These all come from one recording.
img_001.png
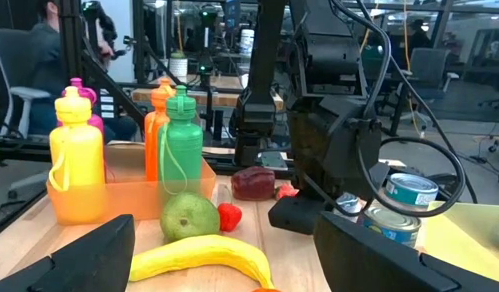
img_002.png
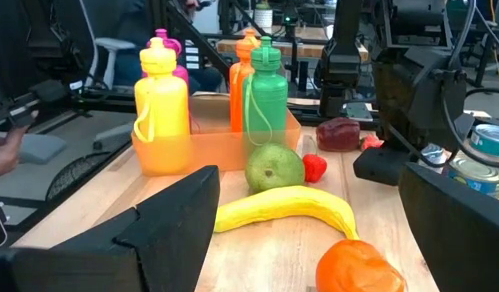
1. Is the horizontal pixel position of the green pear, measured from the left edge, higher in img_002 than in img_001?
Yes.
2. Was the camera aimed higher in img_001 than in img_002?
Yes.
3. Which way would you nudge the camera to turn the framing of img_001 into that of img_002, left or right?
Left.
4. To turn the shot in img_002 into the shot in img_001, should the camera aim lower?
No.
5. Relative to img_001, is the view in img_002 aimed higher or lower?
Lower.
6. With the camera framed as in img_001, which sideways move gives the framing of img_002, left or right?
Left.
